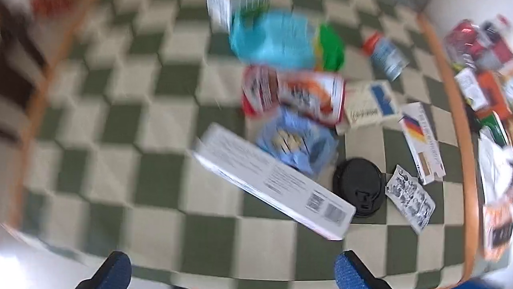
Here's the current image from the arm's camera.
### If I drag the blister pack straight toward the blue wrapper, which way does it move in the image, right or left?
Left

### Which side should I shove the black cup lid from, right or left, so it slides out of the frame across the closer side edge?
Left

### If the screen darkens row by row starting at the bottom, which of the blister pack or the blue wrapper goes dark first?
The blister pack

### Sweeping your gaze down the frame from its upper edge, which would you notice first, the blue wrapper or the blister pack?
The blue wrapper

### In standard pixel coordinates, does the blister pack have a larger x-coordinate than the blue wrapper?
Yes

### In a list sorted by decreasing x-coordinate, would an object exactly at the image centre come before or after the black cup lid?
After

